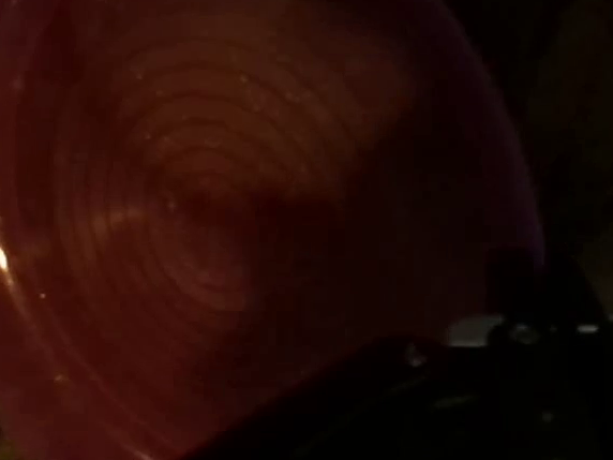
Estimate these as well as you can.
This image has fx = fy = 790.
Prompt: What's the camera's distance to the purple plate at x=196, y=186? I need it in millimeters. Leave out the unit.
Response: 218

